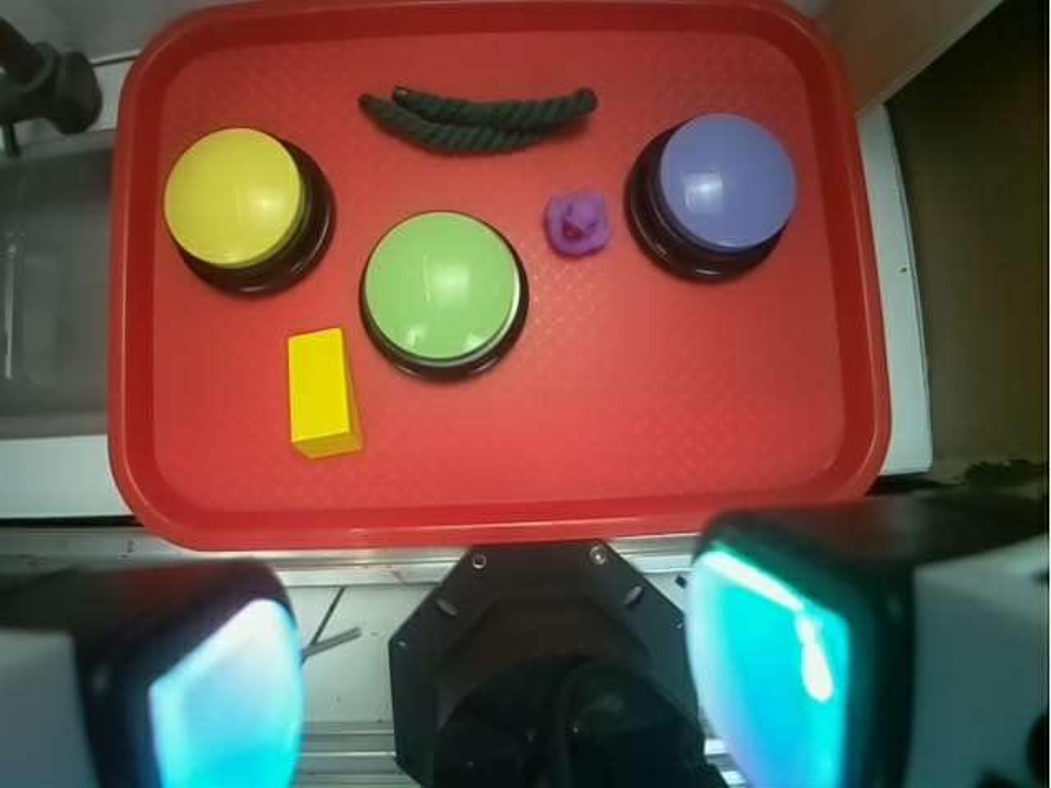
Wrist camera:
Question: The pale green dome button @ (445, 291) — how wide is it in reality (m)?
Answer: I'd say 0.081 meters.

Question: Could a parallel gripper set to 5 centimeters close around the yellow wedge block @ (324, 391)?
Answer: Yes

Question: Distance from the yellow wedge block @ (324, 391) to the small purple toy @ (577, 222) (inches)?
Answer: Straight line: 5.9 inches.

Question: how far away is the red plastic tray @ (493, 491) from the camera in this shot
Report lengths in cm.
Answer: Maybe 27.9 centimeters.

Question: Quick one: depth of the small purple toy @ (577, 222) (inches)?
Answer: 10.4 inches, roughly.

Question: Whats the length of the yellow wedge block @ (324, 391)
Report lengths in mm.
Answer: 62 millimeters or so.

